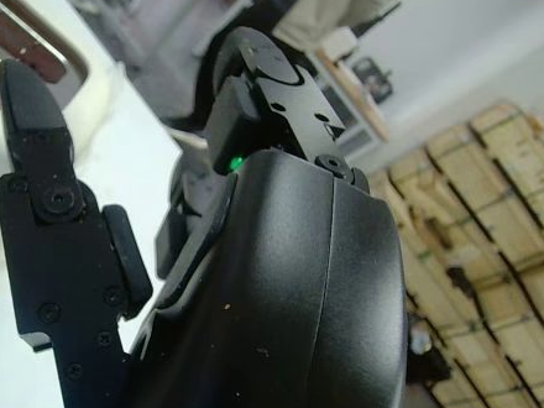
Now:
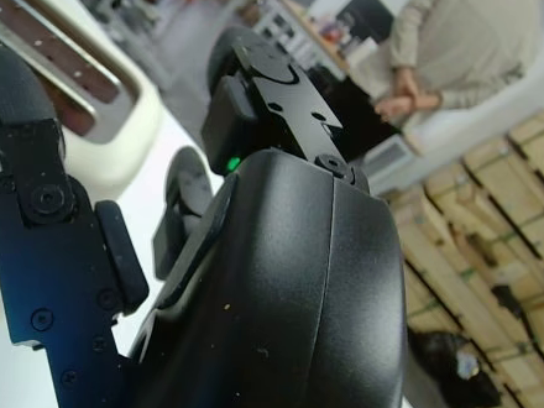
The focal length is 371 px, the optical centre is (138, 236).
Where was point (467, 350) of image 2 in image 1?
[421, 327]
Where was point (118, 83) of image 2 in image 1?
[64, 61]
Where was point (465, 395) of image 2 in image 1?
[418, 369]
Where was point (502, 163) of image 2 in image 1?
[463, 151]
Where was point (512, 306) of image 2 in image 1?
[465, 286]
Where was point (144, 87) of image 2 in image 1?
[93, 65]
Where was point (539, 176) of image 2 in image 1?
[497, 164]
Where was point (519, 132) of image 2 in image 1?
[481, 122]
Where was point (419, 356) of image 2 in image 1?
hidden
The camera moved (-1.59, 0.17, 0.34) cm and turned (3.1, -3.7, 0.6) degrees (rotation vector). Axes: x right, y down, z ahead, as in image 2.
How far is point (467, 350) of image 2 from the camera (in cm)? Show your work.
Same point in image 1: (421, 327)
Lens distortion: too large to triangulate
Depth ≈ 206.3 cm
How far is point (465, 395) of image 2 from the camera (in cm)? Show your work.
Same point in image 1: (418, 369)
Lens distortion: too large to triangulate
Depth ≈ 201.8 cm
